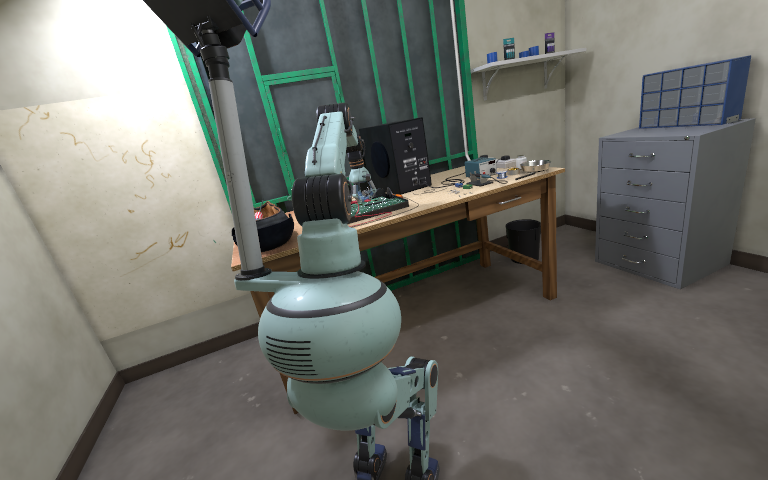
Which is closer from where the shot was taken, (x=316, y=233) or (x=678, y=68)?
(x=316, y=233)

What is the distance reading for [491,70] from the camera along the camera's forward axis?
2.342 m

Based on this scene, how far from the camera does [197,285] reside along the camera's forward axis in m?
1.972

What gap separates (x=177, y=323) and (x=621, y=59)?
325.2cm

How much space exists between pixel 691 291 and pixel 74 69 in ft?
10.722

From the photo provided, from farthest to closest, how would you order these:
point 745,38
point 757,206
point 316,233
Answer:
point 757,206
point 745,38
point 316,233

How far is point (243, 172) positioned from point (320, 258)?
0.295m

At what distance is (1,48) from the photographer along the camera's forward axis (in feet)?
4.739

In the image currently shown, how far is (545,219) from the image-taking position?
1.808 m

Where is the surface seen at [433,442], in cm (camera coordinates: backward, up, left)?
(-125.8, -75.9, -18.6)

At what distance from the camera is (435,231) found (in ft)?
8.175

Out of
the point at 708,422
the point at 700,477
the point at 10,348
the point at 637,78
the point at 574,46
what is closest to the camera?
the point at 700,477

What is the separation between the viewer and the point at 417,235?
96.16 inches

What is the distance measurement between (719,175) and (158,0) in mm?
2404

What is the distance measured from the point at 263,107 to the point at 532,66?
193.2 cm

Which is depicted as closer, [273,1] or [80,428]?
[80,428]

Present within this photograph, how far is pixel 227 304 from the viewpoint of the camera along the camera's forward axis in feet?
6.785

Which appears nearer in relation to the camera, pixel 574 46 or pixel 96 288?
pixel 96 288

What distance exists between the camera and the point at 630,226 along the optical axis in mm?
1986

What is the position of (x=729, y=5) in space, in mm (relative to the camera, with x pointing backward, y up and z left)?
(-1677, 1173, -1728)

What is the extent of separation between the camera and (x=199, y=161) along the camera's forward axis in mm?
1820

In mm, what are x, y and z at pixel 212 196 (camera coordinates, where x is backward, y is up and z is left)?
(-1885, 245, 964)

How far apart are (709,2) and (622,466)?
7.432ft
